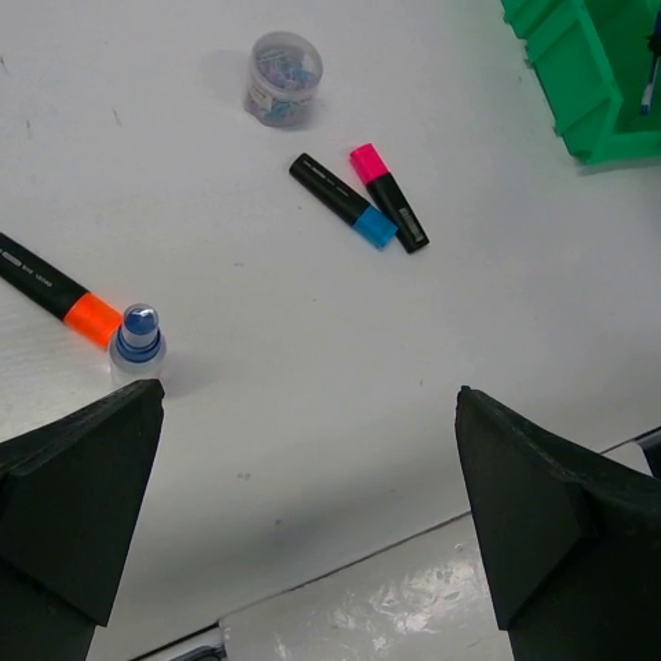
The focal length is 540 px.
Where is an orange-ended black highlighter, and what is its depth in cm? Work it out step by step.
Position in the image: (66, 299)
Opposite edges: (38, 303), (59, 271)
Size in the image = √((59 - 38)² + (303 - 271)²) = 38 px
Actual size ≈ 2.5 cm
Depth = focal length × actual size / size in the image = 540 × 2.5 / 38 = 35.5 cm
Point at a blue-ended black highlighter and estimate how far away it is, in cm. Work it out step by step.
Position in the image: (317, 179)
Opposite edges: (295, 162), (390, 239)
Size in the image = √((390 - 295)² + (239 - 162)²) = 122 px
Actual size ≈ 10.3 cm
Depth = focal length × actual size / size in the image = 540 × 10.3 / 122 = 45.6 cm
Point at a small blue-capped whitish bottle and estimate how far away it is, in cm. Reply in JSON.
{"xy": [137, 351], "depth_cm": 27.7}
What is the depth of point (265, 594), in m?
0.364
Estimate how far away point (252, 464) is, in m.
0.384
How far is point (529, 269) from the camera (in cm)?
52.5
